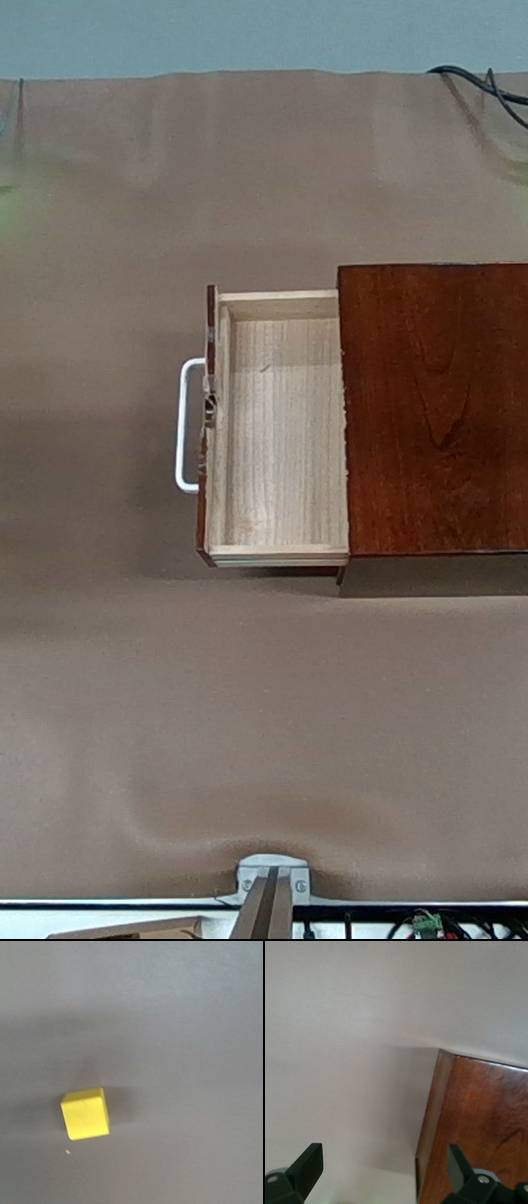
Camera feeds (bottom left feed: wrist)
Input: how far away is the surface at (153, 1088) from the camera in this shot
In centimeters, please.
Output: 44.1 cm
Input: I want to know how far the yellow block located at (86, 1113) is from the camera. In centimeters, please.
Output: 39.3 cm
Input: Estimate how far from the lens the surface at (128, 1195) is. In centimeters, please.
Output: 47.7 cm
